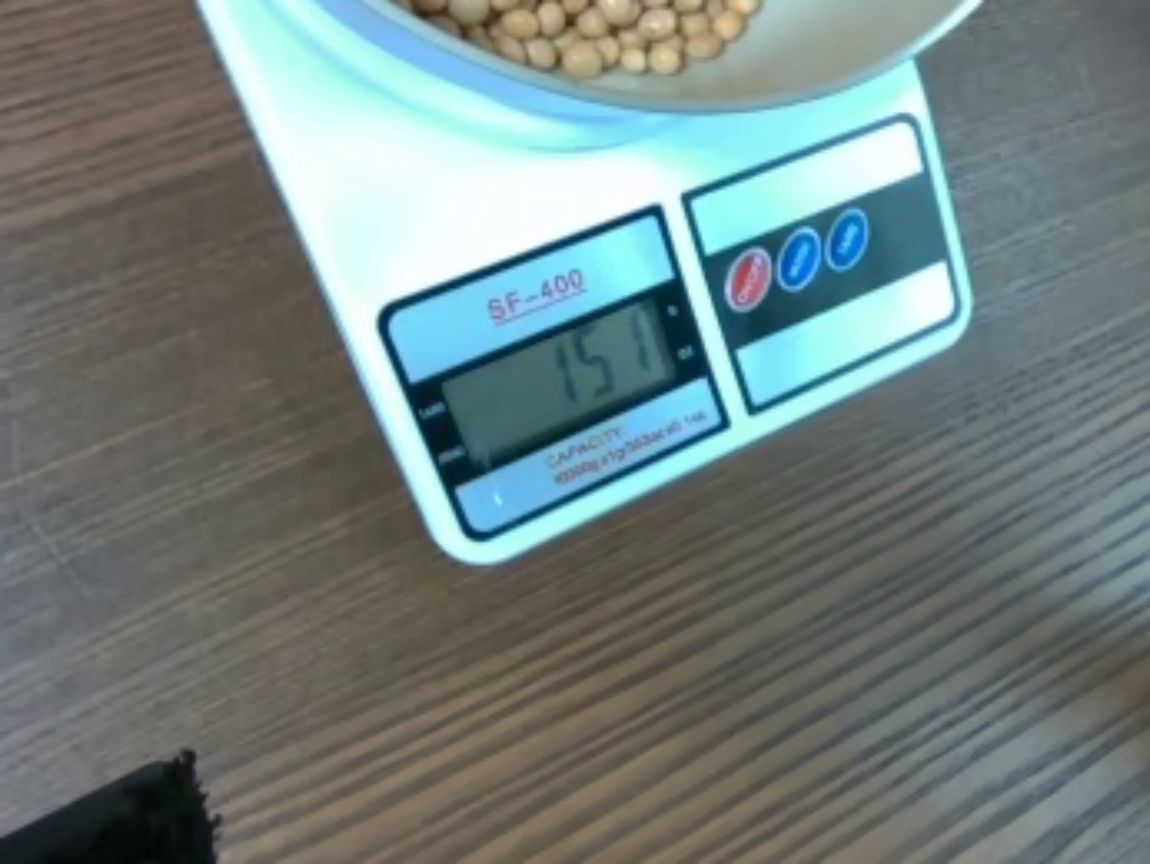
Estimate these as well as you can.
**4.2 cm of clearance, enough for the display? (yes/no)**
Yes.

**What would a ruler say the display is, lengthwise? (Unit: cm)**
5.0

**Estimate the true distance between the display at (x=540, y=393) and the scale at (x=626, y=284). (Unit: cm)**
3.1

**Depth estimate for the display, please. (Unit: cm)**
23.9

